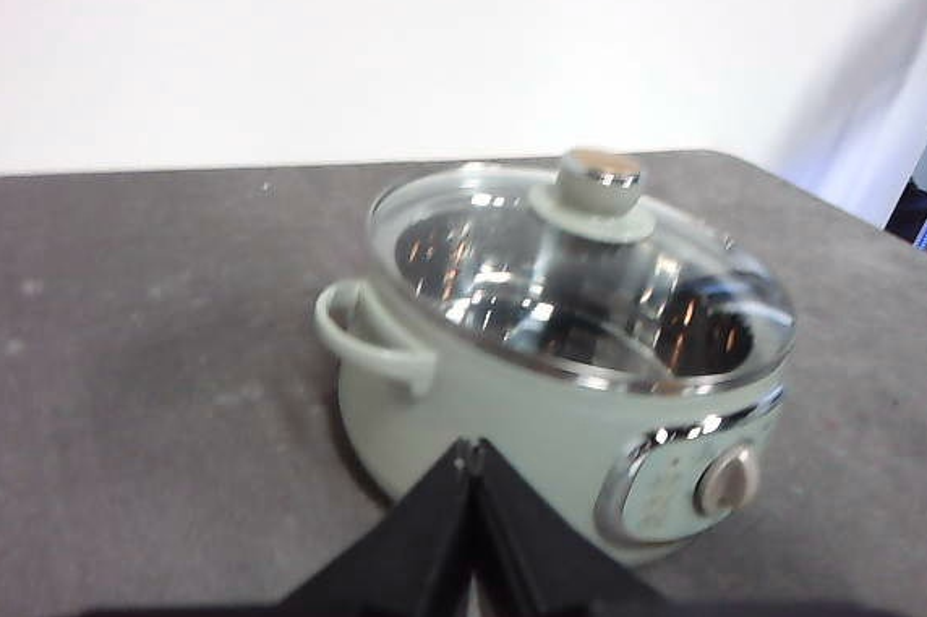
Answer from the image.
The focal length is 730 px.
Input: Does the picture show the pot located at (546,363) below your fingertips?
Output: No.
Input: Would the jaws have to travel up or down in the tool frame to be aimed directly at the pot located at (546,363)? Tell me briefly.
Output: It's down.
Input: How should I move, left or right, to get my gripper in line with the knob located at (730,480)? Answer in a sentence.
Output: To grasp the knob located at (730,480), the jaws have to slide right.
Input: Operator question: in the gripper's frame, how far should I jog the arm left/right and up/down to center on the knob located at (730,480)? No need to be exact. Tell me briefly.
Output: You'd move 12 cm right and 13 cm down.
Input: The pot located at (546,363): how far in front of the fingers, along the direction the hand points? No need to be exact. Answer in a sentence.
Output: Ignoring sideways offset, the pot located at (546,363) is ahead of the fingertips along the tool axis by 18 cm.
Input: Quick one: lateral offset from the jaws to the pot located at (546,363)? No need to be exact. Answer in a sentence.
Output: Seen from the wrist camera, the pot located at (546,363) is offset from the fingertips by 3 cm right.
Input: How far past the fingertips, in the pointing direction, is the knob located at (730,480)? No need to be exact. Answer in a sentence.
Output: Counting only the direction the gripper points, the knob located at (730,480) is ahead of the jaw tips by 20 cm.
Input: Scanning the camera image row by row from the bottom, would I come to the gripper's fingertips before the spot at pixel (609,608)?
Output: No.
